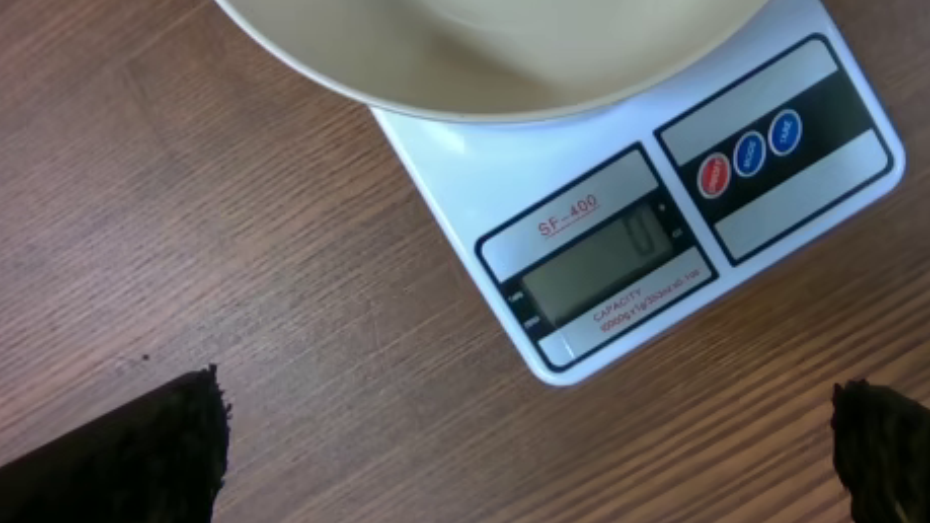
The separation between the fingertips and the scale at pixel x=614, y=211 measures 137 millimeters.
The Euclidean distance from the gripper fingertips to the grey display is 137 millimeters.
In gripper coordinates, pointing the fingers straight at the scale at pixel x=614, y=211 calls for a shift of 25 millimeters to the right and 38 millimeters down.
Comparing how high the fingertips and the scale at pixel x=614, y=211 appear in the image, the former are lower.
